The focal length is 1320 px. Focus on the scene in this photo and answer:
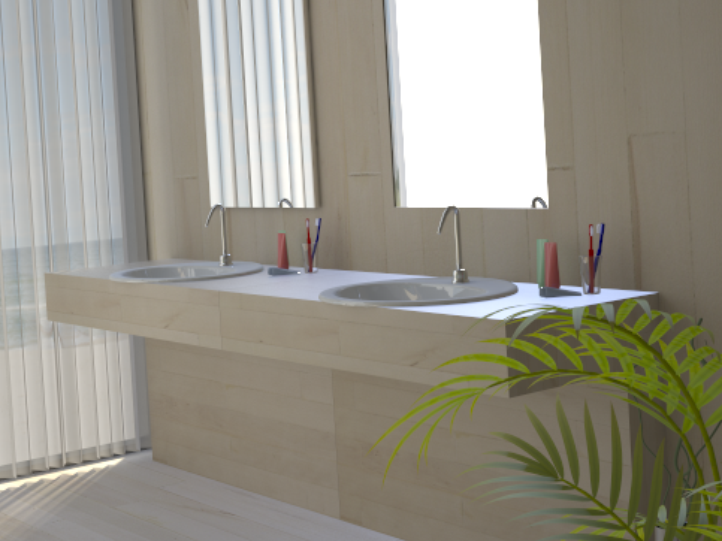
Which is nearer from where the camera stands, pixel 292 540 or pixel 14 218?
pixel 292 540

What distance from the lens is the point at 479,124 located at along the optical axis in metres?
3.74

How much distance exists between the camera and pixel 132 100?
5127 mm

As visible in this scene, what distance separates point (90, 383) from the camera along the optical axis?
16.7 ft

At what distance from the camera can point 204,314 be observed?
13.1 feet

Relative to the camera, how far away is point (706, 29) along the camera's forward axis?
3.09 meters

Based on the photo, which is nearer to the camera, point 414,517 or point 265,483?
point 414,517

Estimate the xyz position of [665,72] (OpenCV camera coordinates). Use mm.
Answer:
(743, -482, 3200)

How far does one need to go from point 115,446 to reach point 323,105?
5.65 feet

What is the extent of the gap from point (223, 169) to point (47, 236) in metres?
0.73

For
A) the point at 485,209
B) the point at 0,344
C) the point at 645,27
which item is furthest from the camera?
the point at 0,344

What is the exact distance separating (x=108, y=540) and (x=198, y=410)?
2.63 ft

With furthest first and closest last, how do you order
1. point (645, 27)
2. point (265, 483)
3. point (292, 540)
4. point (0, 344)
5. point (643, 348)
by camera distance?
point (0, 344) → point (265, 483) → point (292, 540) → point (645, 27) → point (643, 348)

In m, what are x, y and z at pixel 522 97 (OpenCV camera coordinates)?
(0.44, -0.47, 3.60)

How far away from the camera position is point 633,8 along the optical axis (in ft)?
10.7

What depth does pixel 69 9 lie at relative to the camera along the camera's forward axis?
4.94 meters

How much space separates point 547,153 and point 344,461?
125cm

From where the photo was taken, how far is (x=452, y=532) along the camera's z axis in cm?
382

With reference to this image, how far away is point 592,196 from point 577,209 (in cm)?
7

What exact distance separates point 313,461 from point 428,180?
1027 mm

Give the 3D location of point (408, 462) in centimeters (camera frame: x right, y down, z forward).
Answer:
(14, 56, 394)

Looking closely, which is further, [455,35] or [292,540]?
[292,540]

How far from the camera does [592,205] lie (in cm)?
344
